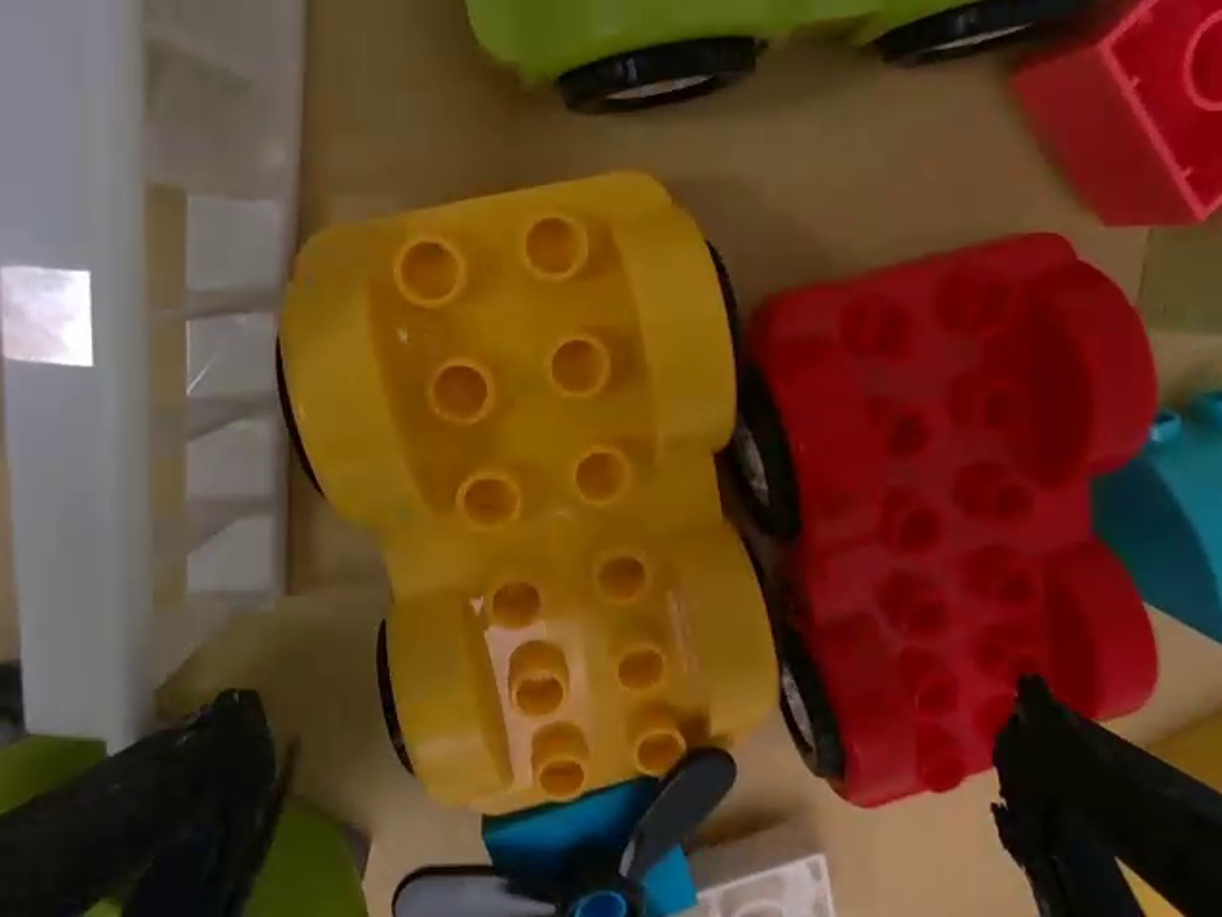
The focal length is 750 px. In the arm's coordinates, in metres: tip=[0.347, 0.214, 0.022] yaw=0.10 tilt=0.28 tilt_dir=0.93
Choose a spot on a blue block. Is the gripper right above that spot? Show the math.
Blue block: at (537, 845)
Spot straight below the gripper: (607, 662)
Gap right in the picture ≈ -0.011 m
Gap up in the picture ≈ -0.036 m
Picture right, in the arm's axes = (cos(yaw), sin(yaw)) = (cos(0.10), sin(0.10)) = (0.995, 0.100)
Picture up, in the arm's axes = (-sin(yaw), cos(yaw)) = (-0.100, 0.995)
Move = gap right × picture right + gap up × picture up = -0.011 × (0.995, 0.100) + (-0.036) × (-0.100, 0.995) = (-0.007, -0.037) m
New position = tip + move = (0.347, 0.214) + (-0.007, -0.037) = (0.340, 0.177) m
Length of the move = √((-0.007)² + (-0.037)²) = 0.038 m
Lined up (within 0.02 m)? 0.038 ≥ 0.02, so no
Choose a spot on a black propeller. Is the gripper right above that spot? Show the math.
Black propeller: at (604, 887)
Spot straight below the gripper: (607, 662)
Gap right in the picture ≈ 0.000 m
Gap up in the picture ≈ -0.041 m
Picture right, in the arm's axes = (cos(yaw), sin(yaw)) = (cos(0.10), sin(0.10)) = (0.995, 0.100)
Picture up, in the arm's axes = (-sin(yaw), cos(yaw)) = (-0.100, 0.995)
Move = gap right × picture right + gap up × picture up = 0.000 × (0.995, 0.100) + (-0.041) × (-0.100, 0.995) = (0.004, -0.041) m
New position = tip + move = (0.347, 0.214) + (0.004, -0.041) = (0.351, 0.173) m
Length of the move = √(0.004² + (-0.041)²) = 0.041 m
Lined up (within 0.02 m)? 0.041 ≥ 0.02, so no
